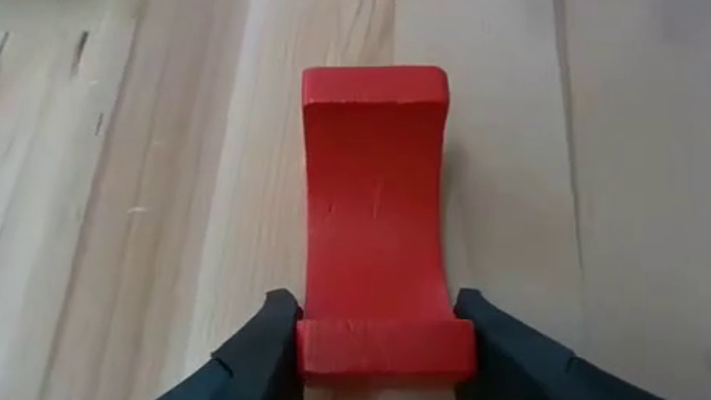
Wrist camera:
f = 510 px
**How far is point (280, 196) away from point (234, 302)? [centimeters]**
2.8cm or so.

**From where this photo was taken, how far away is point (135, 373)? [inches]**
It's roughly 4.3in from the lens.

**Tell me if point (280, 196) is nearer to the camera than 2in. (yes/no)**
no

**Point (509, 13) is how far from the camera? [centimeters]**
14.4cm from the camera.

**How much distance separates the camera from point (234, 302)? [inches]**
It's roughly 4.5in from the lens.

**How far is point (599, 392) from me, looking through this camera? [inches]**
I'd estimate 2.5in.

